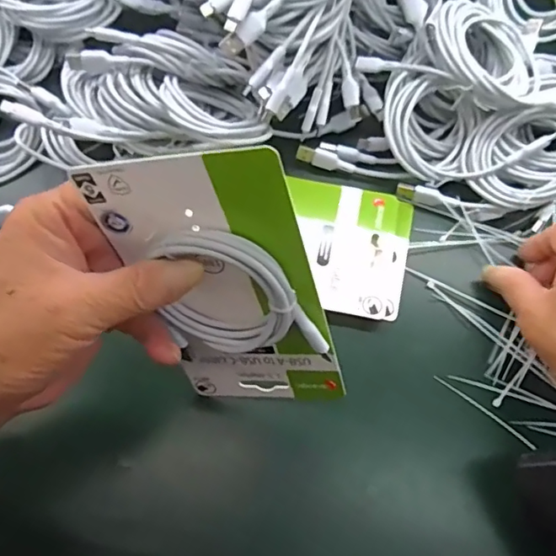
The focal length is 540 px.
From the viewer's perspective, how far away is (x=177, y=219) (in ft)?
0.819

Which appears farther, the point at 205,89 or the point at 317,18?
the point at 205,89

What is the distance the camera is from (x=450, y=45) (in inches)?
15.35

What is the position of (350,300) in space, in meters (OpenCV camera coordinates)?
(0.051, 0.016, 0.379)

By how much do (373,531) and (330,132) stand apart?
30.1 centimetres

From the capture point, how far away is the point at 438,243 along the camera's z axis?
40.7cm

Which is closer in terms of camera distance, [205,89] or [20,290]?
[20,290]

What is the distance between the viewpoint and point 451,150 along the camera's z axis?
16.66 inches

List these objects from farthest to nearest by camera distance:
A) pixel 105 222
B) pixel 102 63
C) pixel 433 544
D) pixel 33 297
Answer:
pixel 102 63 > pixel 433 544 > pixel 105 222 > pixel 33 297

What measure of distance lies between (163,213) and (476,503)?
0.902ft

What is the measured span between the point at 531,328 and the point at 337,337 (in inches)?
5.13

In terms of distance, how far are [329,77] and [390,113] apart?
0.053m

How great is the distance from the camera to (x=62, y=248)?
248mm

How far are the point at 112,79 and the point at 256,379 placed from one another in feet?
0.803

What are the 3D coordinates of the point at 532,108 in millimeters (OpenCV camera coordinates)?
(189, -126, 401)

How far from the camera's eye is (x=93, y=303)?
23.5 centimetres

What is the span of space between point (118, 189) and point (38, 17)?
10.79 inches

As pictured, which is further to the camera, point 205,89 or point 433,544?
point 205,89

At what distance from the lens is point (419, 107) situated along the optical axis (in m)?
0.433

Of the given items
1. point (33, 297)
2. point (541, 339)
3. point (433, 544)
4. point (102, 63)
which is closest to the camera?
point (33, 297)

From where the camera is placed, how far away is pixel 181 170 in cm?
22.9

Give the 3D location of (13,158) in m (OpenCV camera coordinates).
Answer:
(-0.208, -0.094, 0.425)

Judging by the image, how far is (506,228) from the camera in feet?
1.371
